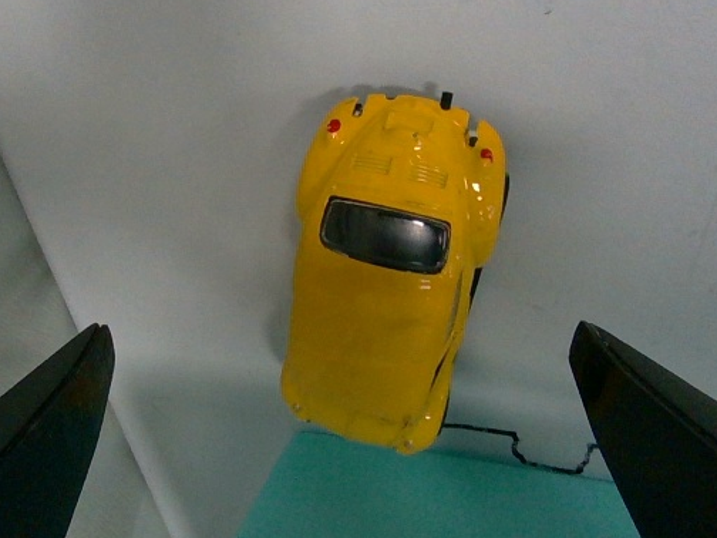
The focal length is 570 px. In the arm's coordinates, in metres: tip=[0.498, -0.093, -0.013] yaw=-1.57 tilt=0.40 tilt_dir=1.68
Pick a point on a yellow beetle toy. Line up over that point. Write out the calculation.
Yellow beetle toy: pixel (396, 272)
Going straight down, the gripper lands at: (363, 262)
Offset right in the picture ≈ 0.007 m
Offset up in the picture ≈ 0.000 m
Picture right, in the arm's axes = (cos(yaw), sin(yaw)) = (cos(-1.57), sin(-1.57)) = (0.001, -1.000)
Picture up, in the arm's axes = (-sin(yaw), cos(yaw)) = (1.000, 0.001)
Move = offset right · picture right + offset up · picture up = 0.007 · (0.001, -1.000) + 0.000 · (1.000, 0.001) = (0.000, -0.007) m
New position = tip + move = (0.498, -0.093) + (0.000, -0.007) = (0.498, -0.100) m
Length of the move = √(0.000² + (-0.007)²) = 0.007 m
Lined up to begin with (within 0.02 m)? 0.007 < 0.02, so yes
